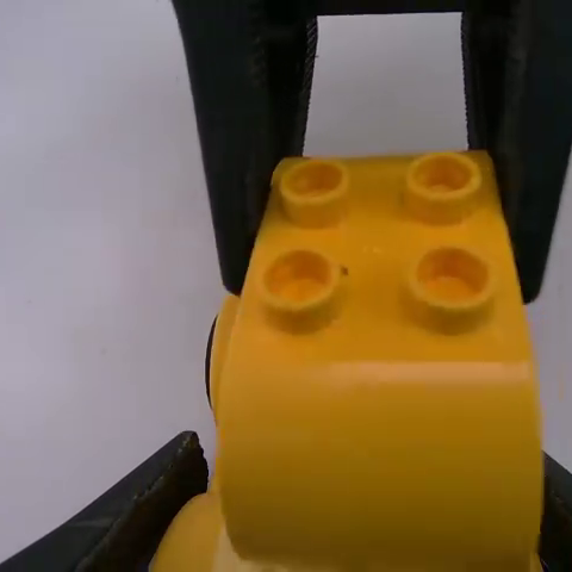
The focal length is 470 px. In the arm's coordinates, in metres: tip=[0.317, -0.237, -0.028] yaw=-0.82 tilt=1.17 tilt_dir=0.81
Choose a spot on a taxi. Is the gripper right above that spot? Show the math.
Taxi: at (383, 458)
Going straight down, the gripper lands at: (342, 459)
Gap right in the picture ≈ 0.011 m
Gap up in the picture ≈ -0.017 m
Picture right, in the arm's axes = (cos(yaw), sin(yaw)) = (cos(-0.82), sin(-0.82)) = (0.682, -0.731)
Picture up, in the arm's axes = (-sin(yaw), cos(yaw)) = (0.731, 0.682)
Move = gap right * picture right + gap up * picture up = 0.011 * (0.682, -0.731) + (-0.017) * (0.731, 0.682) = (-0.005, -0.020) m
Goal = tip + move = (0.317, -0.237) + (-0.005, -0.020) = (0.312, -0.257) m
Length of the move = sqrt((-0.005)^2 + (-0.020)^2) = 0.021 m
Lined up (within 0.02 m)? 0.021 >= 0.02, so no
